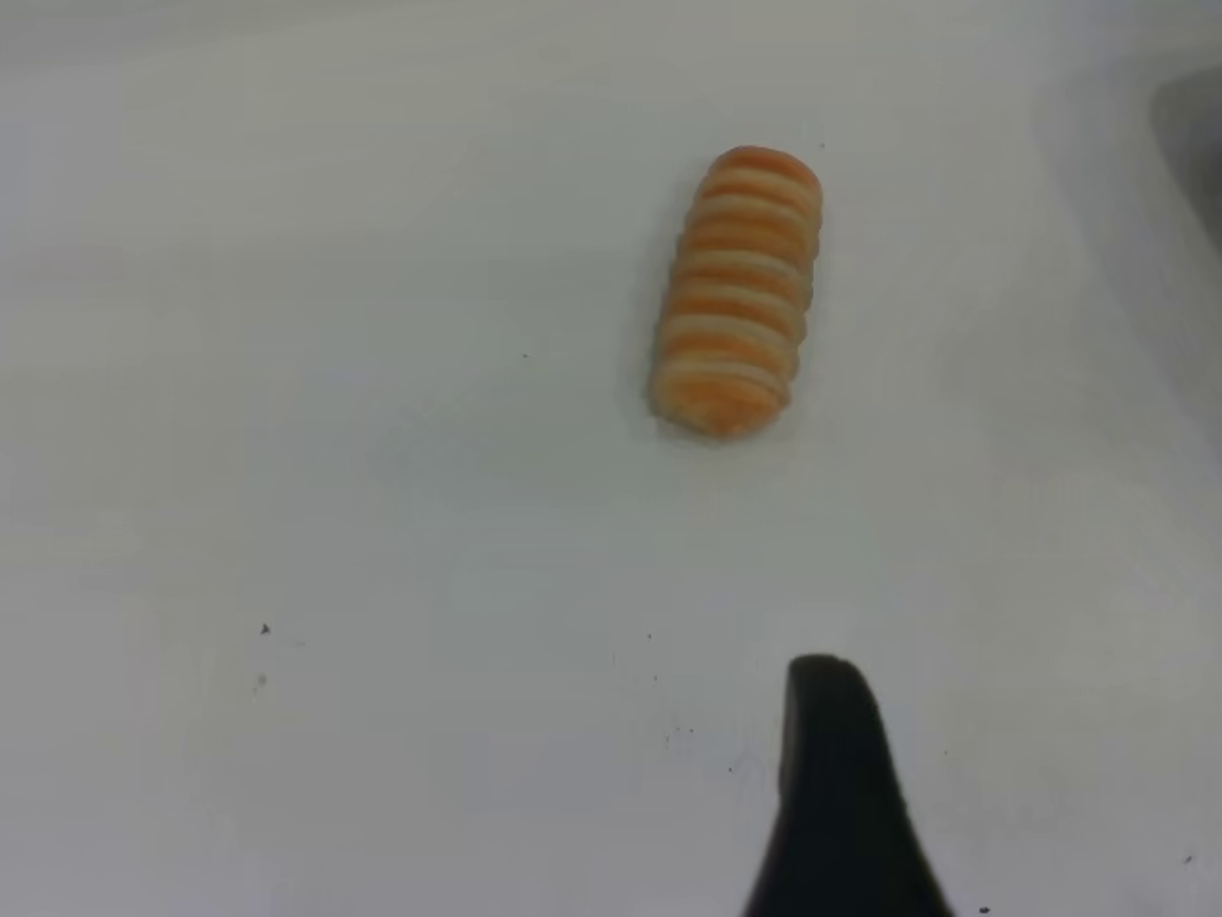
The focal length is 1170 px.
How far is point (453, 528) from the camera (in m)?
0.498
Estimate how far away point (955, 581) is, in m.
0.509
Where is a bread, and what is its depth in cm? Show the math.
Location: (739, 287)
Opposite edges: (669, 277), (809, 308)
Apparent size = √((809 - 669)² + (308 - 277)²) = 143 px
True size ≈ 6.5 cm
Distance = focal length · true size / apparent size = 1170 · 6.5 / 143 = 53.2 cm
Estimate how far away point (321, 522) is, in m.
0.494
